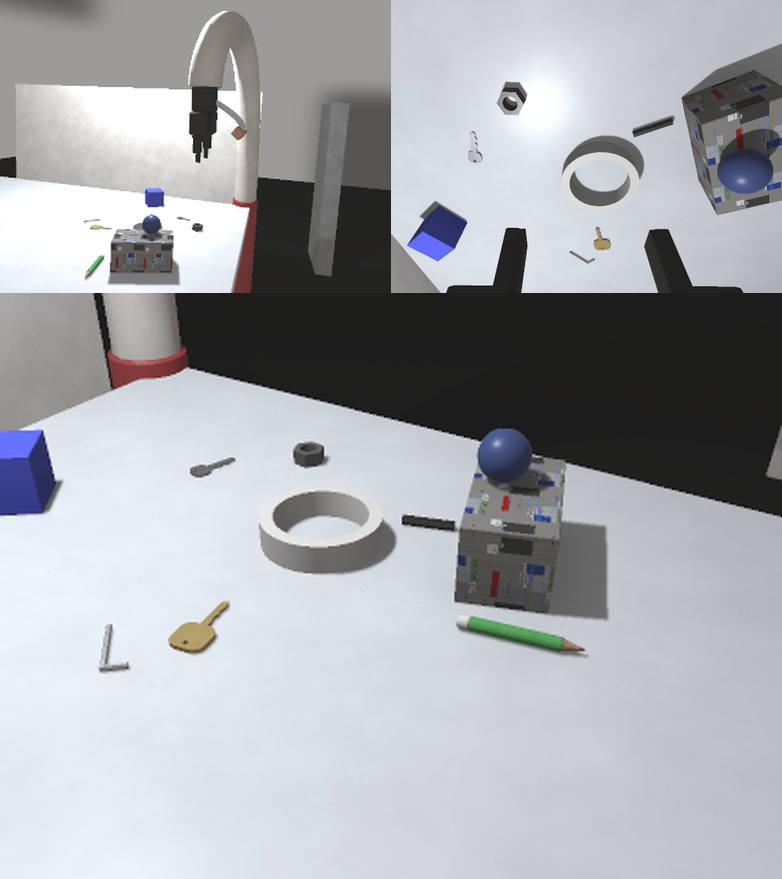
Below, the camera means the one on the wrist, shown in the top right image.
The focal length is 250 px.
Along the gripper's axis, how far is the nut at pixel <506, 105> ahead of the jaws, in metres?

Roughly 0.209 m.

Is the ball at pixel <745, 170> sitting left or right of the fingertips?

Right for the ball at pixel <745, 170>.

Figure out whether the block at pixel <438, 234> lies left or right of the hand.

It's left for the block at pixel <438, 234>.

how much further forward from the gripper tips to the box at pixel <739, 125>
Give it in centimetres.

Roughly 13.6 cm.

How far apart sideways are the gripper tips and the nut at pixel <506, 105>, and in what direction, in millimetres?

Just about 71 mm left.

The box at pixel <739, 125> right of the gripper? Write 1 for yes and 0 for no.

1

